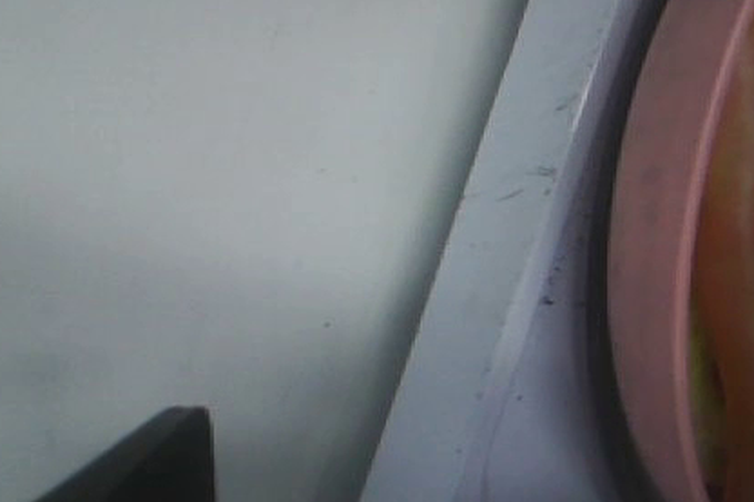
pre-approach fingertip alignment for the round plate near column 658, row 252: 1.3 inches right, then 0.3 inches up
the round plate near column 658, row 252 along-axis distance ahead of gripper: 2.3 inches
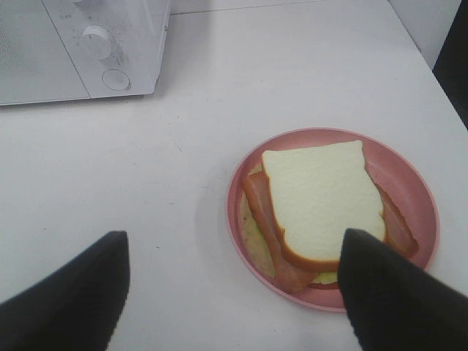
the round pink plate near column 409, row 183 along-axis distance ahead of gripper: 9.8 inches
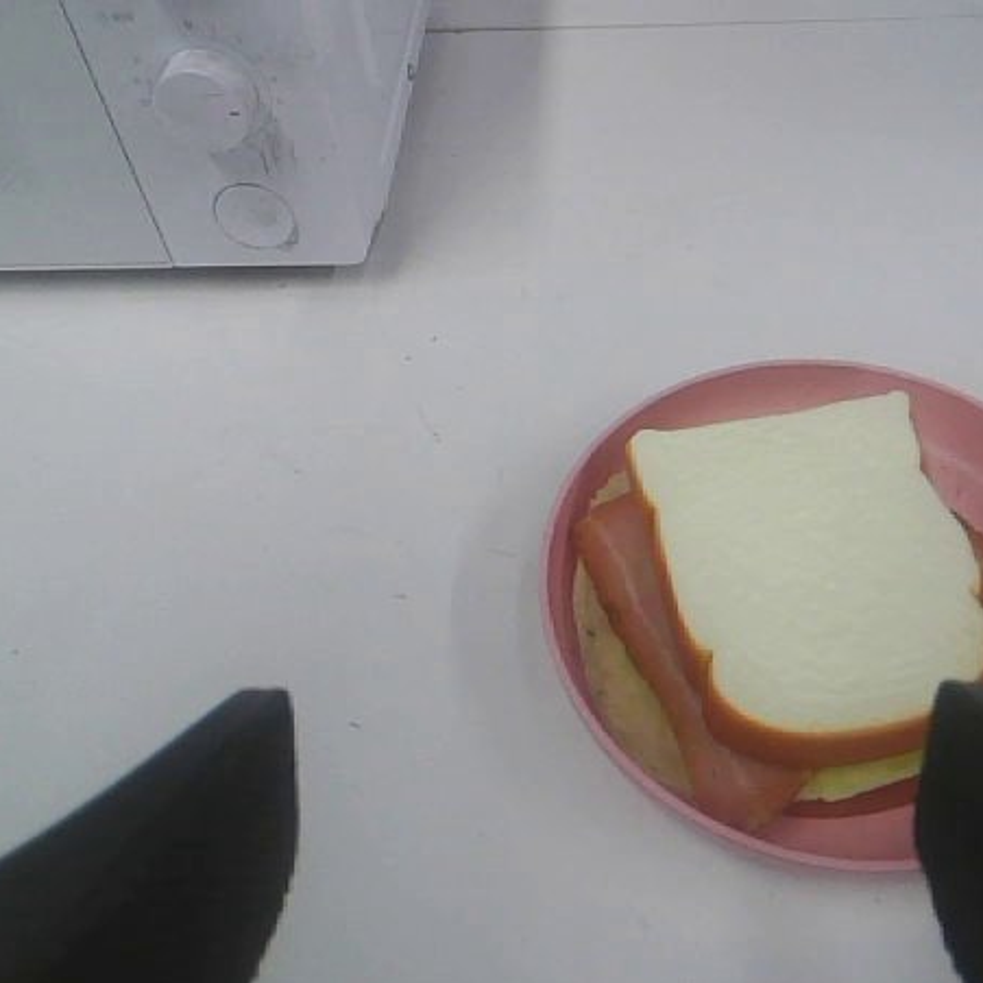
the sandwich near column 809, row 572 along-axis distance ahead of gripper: 8.8 inches
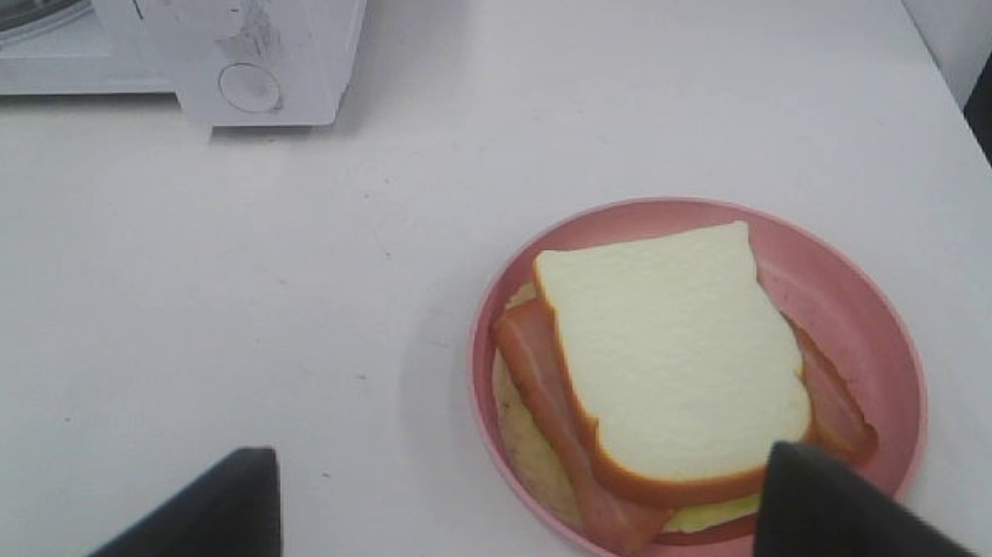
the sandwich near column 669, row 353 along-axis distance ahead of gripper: 8.9 inches
